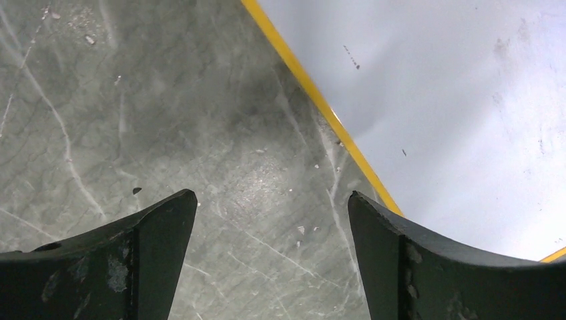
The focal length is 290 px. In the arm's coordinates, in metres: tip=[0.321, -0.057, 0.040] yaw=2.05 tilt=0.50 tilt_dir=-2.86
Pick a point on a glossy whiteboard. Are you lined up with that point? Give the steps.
Glossy whiteboard: at (437, 73)
Where the gripper would land: (267, 170)
Error right in the picture ≈ 0.098 m
Error up in the picture ≈ 0.058 m
Picture right, in the arm's axes = (cos(yaw), sin(yaw)) = (cos(2.05), sin(2.05)) = (-0.461, 0.887)
Picture up, in the arm's axes = (-sin(yaw), cos(yaw)) = (-0.887, -0.461)
Move = error right × picture right + error up × picture up = 0.098 × (-0.461, 0.887) + 0.058 × (-0.887, -0.461) = (-0.097, 0.060) m
Target = tip + move = (0.321, -0.057) + (-0.097, 0.060) = (0.224, 0.003) m
Distance to move = √((-0.097)² + 0.060²) = 0.114 m
Lined up (within 0.02 m)? 0.114 ≥ 0.02, so no
